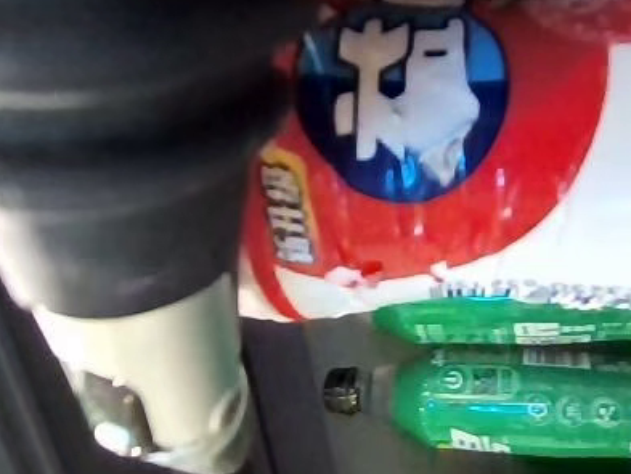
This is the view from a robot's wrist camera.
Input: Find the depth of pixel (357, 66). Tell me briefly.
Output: 75 mm or so.
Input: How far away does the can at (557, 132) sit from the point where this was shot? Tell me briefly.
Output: Depth: 73 mm.
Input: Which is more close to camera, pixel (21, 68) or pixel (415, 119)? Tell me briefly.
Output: Pixel (21, 68) is the nearer one.
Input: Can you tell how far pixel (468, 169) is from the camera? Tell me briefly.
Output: About 76 mm.
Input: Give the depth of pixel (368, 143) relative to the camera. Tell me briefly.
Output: Roughly 77 mm from the viewpoint.
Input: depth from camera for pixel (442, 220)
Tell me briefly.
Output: It's 79 mm away.
